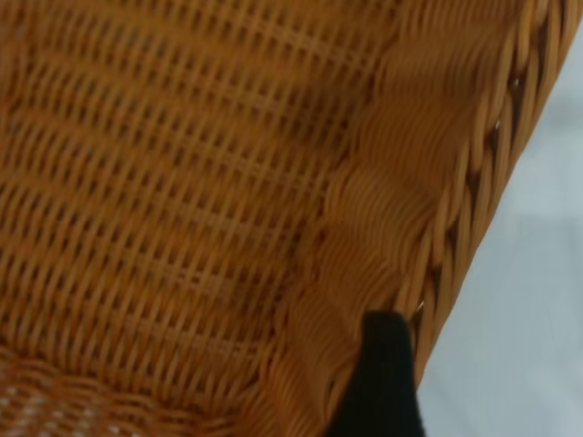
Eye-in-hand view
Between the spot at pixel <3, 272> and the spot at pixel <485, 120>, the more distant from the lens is the spot at pixel <3, 272>.
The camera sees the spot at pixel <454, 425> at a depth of 336 millimeters.
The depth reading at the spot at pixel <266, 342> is 310 millimeters.
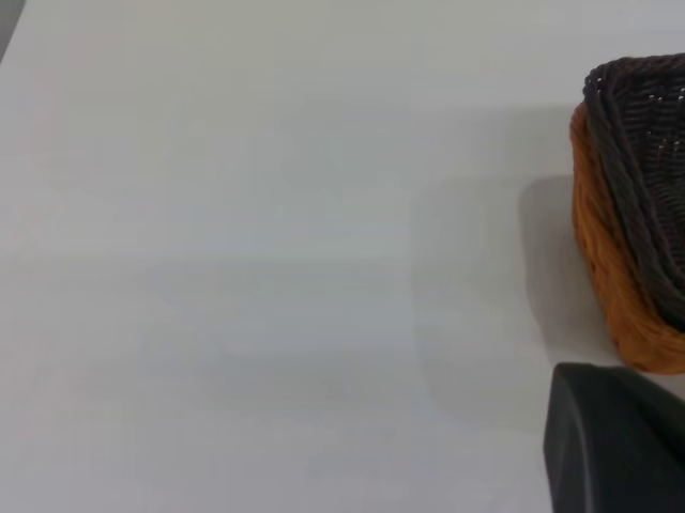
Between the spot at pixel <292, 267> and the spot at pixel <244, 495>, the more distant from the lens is the spot at pixel <292, 267>.
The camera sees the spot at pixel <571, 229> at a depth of 504 millimeters.
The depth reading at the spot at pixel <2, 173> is 540 millimeters.
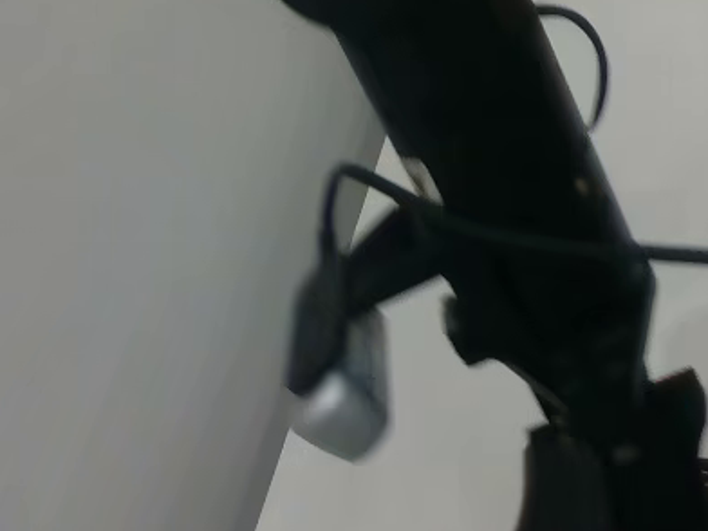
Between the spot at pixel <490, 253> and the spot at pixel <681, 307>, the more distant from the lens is the spot at pixel <681, 307>.
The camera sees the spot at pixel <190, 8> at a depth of 824 millimeters.
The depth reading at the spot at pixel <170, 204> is 812 millimeters.
